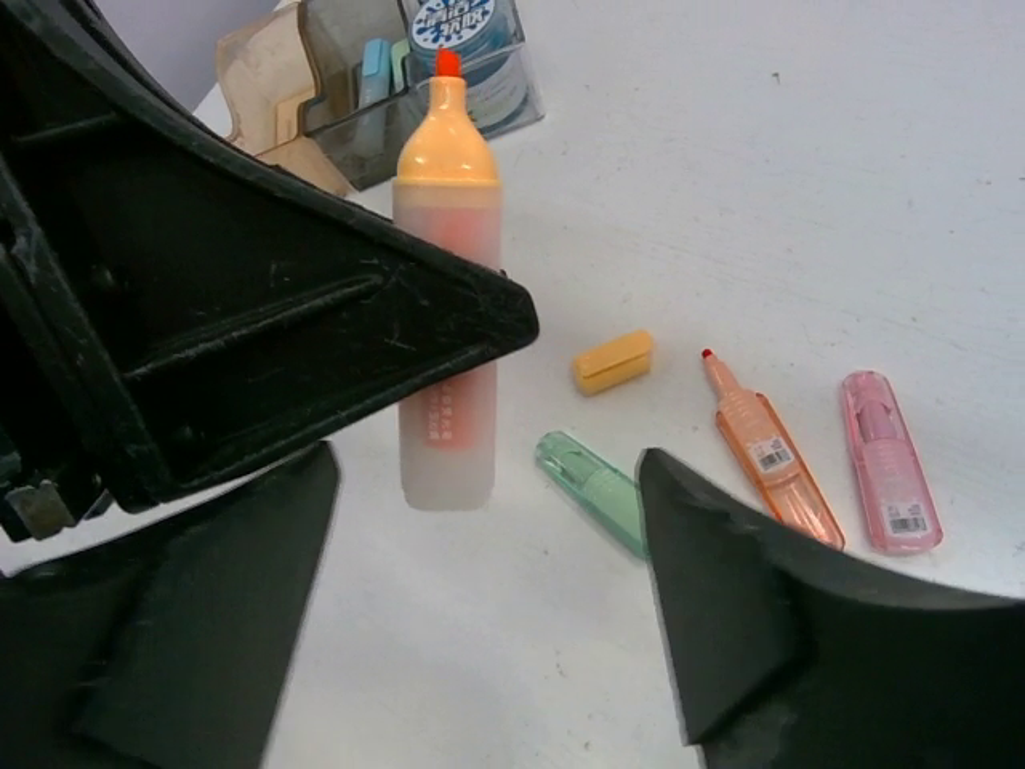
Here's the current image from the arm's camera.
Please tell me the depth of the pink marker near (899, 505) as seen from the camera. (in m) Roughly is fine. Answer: Roughly 0.27 m
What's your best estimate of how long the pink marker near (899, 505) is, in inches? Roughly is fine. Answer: Roughly 3 in
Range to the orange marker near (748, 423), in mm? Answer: Roughly 302 mm
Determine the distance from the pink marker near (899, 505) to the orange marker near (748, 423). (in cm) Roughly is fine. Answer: Roughly 7 cm
